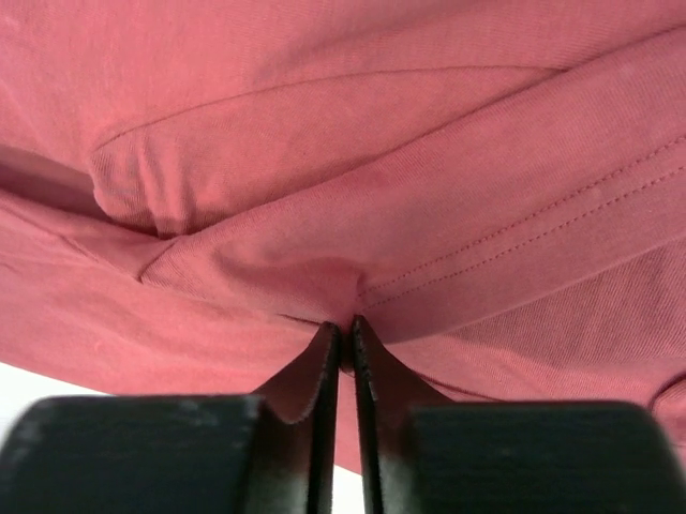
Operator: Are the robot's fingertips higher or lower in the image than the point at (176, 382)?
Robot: Higher
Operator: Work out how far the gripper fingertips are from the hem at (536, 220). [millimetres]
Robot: Approximately 69 millimetres
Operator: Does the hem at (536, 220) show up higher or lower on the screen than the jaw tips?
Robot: Higher
